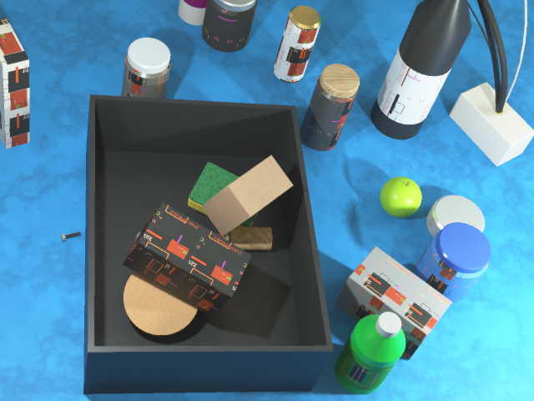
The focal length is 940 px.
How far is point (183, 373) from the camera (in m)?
1.170
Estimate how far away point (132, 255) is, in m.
1.189
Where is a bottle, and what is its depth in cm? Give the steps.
Position in the image: (370, 352)
Edge pixels: (348, 338), (393, 365)
Span in the image = √((393 − 348)² + (365 − 338)²) = 52 px
Physical span ≈ 6.7 cm
Depth = focal length × physical span / span in the image = 940 × 6.7 / 52 = 121.1 cm
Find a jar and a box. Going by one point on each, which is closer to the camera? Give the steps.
Jar: at (329, 107), depth ≈ 141.6 cm
Box: at (188, 260), depth ≈ 117.5 cm
Depths: 117.5 < 141.6
Answer: box
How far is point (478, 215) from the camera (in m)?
1.448
